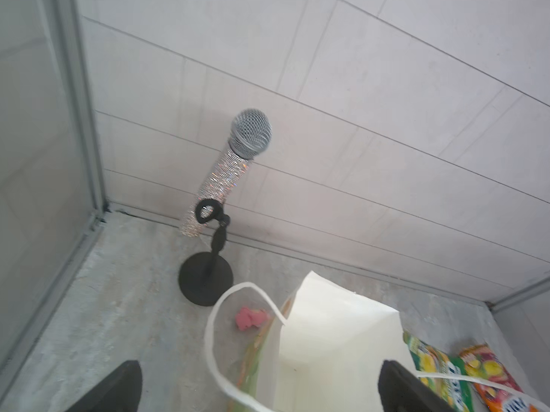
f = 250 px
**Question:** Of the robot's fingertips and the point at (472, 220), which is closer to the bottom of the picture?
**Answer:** The robot's fingertips are closer to the bottom edge than the point at (472, 220).

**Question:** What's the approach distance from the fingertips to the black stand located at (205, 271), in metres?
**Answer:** Still 0.352 m.

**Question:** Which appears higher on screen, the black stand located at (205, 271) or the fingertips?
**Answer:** The black stand located at (205, 271) is higher in the photo.

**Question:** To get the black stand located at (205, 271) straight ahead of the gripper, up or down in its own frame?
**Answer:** You'd move down.

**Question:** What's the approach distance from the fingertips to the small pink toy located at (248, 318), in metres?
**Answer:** Still 0.286 m.

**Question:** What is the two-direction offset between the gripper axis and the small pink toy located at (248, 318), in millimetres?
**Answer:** You'd move 27 mm left and 274 mm down.

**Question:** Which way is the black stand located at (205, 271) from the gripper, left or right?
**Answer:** Left!

